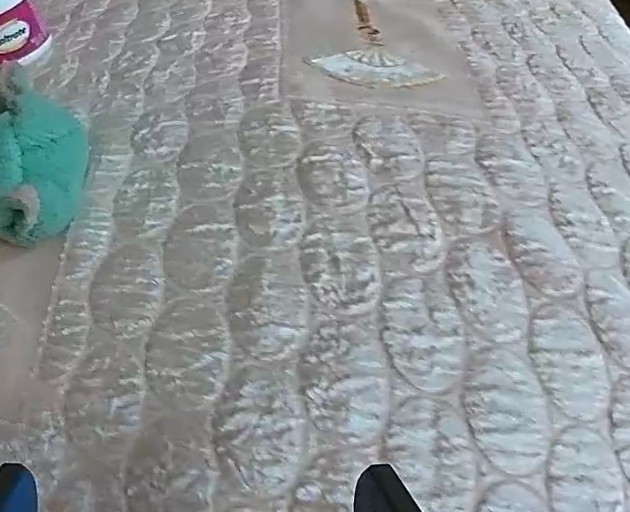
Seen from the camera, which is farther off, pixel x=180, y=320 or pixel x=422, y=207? Pixel x=422, y=207.
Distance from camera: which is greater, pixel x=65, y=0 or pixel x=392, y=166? Pixel x=65, y=0.
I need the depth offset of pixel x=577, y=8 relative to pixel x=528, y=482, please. Around 7.6 inches.
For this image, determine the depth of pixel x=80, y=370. Around 7.1 inches.
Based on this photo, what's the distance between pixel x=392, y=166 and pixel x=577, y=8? Around 9.9 inches.
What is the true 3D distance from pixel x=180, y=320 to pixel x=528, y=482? Around 5.3 inches.
